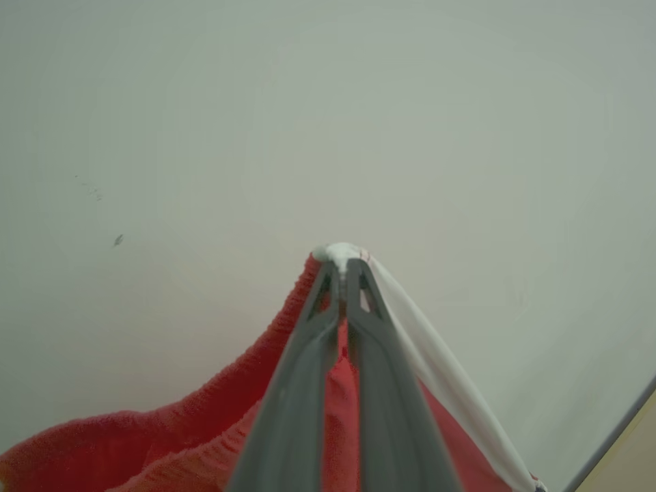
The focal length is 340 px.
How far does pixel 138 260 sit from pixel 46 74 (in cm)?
13.7

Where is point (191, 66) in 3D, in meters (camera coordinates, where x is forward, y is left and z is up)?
(0.252, 0.102, 0.134)

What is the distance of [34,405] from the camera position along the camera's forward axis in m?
0.252

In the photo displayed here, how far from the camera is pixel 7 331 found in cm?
23.3

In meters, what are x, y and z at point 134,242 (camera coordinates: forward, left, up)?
(0.261, 0.152, 0.003)

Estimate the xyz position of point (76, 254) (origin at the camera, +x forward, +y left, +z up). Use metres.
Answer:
(0.244, 0.186, -0.006)

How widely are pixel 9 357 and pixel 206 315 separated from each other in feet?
0.471

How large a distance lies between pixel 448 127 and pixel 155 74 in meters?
0.281

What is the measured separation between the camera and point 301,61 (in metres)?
0.291

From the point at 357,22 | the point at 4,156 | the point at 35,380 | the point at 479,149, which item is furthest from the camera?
the point at 479,149

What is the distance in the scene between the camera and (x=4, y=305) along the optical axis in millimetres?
229

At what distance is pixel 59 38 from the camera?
0.211m

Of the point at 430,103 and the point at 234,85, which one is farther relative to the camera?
the point at 430,103

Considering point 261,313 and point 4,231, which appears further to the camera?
point 261,313

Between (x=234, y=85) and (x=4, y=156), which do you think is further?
(x=234, y=85)

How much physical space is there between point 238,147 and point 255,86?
2.05 inches

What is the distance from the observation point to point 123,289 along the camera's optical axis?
26.5 centimetres

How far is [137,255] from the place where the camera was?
0.867 ft

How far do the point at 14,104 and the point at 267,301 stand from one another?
0.235 metres

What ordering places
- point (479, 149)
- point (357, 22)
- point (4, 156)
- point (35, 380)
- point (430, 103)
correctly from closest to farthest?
1. point (4, 156)
2. point (35, 380)
3. point (357, 22)
4. point (430, 103)
5. point (479, 149)

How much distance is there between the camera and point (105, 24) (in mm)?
221

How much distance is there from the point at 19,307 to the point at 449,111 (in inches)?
16.43

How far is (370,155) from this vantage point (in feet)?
1.113
